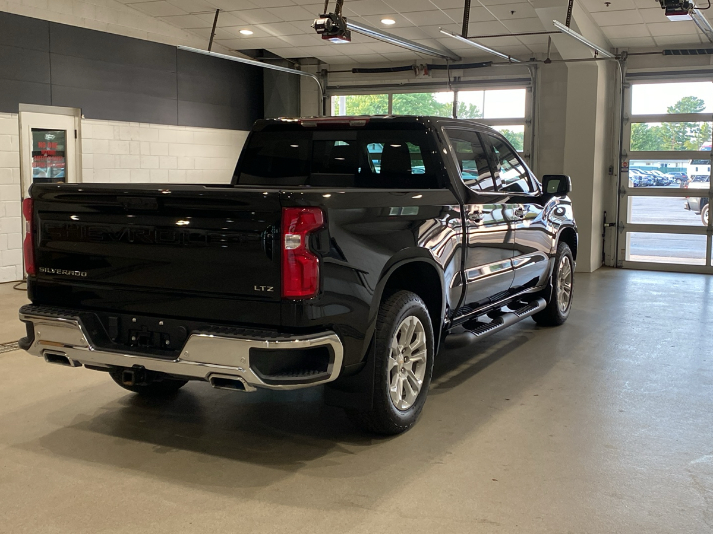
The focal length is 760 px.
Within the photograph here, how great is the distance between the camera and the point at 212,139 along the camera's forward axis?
458 inches

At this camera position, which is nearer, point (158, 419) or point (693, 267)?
point (158, 419)

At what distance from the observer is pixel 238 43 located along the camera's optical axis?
11.4m

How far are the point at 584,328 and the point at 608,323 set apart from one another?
14.1 inches

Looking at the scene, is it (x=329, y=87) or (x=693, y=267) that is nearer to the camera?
(x=693, y=267)

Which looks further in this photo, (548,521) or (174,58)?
(174,58)

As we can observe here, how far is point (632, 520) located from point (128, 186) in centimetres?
246

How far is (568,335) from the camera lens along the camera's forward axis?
236 inches

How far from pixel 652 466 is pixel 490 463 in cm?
69

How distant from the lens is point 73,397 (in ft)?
14.0

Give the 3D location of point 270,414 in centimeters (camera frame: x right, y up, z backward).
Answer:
(-45, -77, -396)

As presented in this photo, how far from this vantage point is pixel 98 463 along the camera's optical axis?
3.29 m

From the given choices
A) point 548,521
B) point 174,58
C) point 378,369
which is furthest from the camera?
point 174,58

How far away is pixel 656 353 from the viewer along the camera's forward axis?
5330 millimetres

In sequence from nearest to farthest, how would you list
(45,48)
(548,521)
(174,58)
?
(548,521), (45,48), (174,58)

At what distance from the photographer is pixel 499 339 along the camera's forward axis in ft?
19.3

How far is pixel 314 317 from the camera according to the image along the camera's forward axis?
9.75ft

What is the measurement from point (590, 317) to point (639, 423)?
309 centimetres

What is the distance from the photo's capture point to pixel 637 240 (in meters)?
10.9

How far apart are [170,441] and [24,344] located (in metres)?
0.78

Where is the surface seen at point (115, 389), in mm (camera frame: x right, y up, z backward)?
(-1387, -707, -4407)

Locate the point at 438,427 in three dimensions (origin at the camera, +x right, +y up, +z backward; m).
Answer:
(0.41, -0.80, -3.76)

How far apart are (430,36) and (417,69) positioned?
1.38 metres
